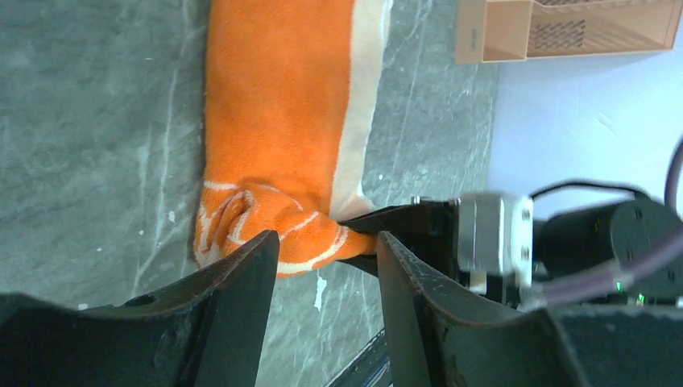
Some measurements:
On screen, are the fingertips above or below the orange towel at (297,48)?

below

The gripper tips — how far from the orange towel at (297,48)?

6.2 in

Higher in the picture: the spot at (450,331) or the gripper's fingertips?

the gripper's fingertips

